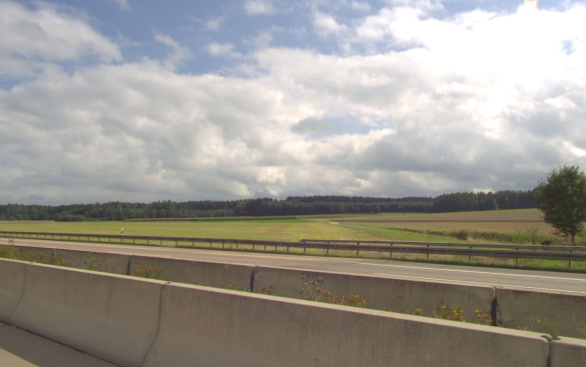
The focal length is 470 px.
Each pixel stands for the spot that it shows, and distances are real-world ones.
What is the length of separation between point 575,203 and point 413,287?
115ft

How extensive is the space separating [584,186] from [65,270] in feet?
139

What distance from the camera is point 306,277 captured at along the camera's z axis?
13.7 metres

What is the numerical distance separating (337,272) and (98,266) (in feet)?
26.3

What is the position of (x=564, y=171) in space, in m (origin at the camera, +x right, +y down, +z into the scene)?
(23.86, -0.97, 41.26)

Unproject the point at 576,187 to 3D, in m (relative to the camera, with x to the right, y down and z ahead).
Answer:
(24.50, 0.29, 40.53)

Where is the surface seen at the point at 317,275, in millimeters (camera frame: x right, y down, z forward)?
(739, 2730, 14285)

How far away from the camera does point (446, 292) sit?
10.7 metres

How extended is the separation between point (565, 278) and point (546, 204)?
3008cm

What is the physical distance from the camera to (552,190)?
4135 cm

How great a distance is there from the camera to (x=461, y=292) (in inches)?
420

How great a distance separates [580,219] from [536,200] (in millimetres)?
4068

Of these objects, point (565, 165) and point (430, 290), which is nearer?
point (430, 290)

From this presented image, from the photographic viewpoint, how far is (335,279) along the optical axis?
13.2 m

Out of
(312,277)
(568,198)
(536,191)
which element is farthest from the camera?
(536,191)

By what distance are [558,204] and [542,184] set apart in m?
2.60

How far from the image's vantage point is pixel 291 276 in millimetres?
13799

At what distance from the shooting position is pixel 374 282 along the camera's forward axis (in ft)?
40.9

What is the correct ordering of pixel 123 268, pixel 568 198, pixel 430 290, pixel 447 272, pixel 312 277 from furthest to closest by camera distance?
pixel 568 198, pixel 447 272, pixel 312 277, pixel 430 290, pixel 123 268

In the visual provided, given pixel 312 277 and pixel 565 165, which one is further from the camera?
pixel 565 165

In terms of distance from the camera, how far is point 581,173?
4137 cm

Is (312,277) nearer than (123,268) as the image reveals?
No

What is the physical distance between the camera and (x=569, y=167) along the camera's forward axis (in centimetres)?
4143
